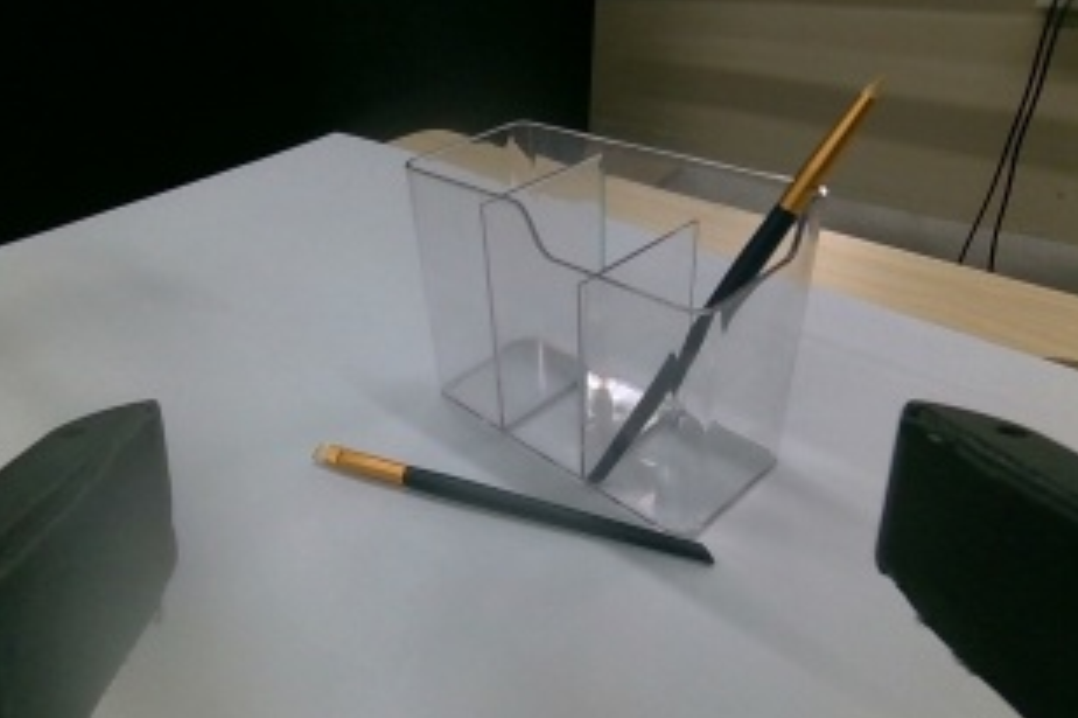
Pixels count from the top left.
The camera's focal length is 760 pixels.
The organiser at (586, 229) has a width of 13.2 centimeters.
